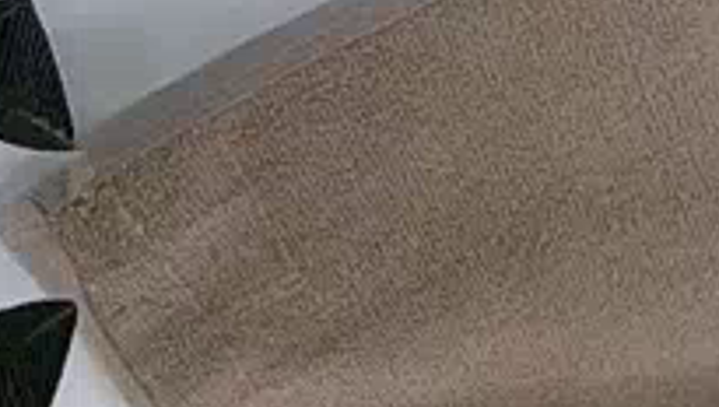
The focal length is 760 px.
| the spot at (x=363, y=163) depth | 0.217 m |
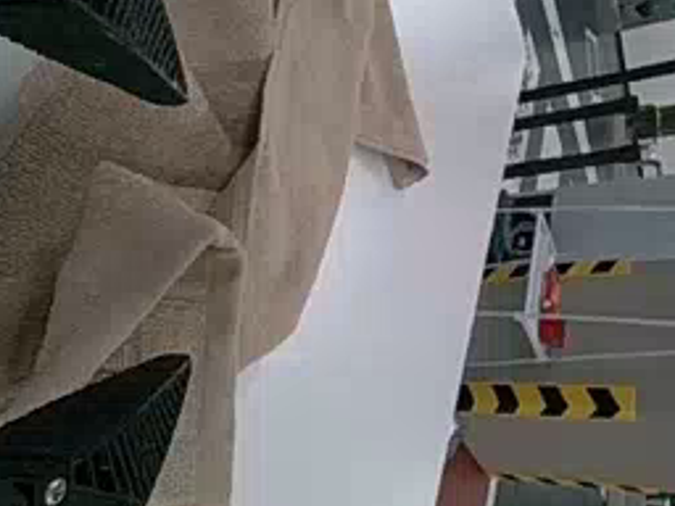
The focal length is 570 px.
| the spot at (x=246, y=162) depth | 0.323 m |
